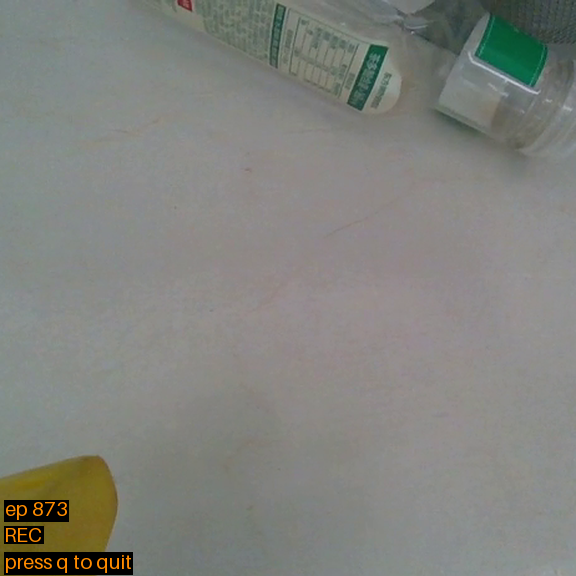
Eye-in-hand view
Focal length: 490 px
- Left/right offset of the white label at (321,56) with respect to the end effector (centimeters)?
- 1 centimetre left
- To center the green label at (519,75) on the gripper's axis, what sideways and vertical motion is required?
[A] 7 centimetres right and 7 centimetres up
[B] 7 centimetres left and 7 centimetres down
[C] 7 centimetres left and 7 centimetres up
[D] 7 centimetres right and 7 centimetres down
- A
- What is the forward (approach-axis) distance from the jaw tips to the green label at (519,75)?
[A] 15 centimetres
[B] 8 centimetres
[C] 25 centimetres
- A
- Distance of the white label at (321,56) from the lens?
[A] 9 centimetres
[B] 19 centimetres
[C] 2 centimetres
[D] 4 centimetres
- B
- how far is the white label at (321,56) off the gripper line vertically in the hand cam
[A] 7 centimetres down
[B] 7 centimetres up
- B
